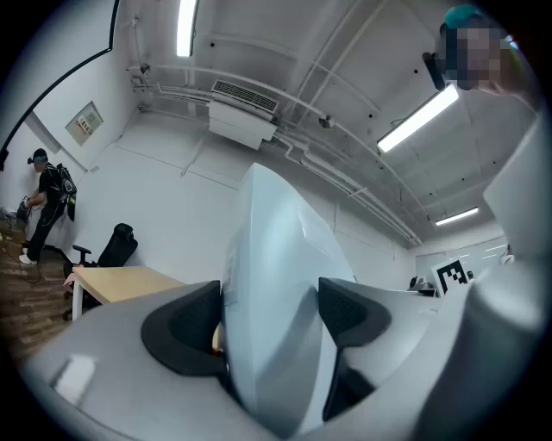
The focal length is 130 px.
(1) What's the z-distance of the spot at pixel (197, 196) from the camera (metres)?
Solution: 1.56m
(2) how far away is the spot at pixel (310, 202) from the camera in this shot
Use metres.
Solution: 2.14m
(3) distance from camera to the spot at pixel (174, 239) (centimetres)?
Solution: 132cm
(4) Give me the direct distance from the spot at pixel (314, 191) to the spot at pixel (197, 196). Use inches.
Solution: 74in
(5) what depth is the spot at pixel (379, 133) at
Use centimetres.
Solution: 166cm
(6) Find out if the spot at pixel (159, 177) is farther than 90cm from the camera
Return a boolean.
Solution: true
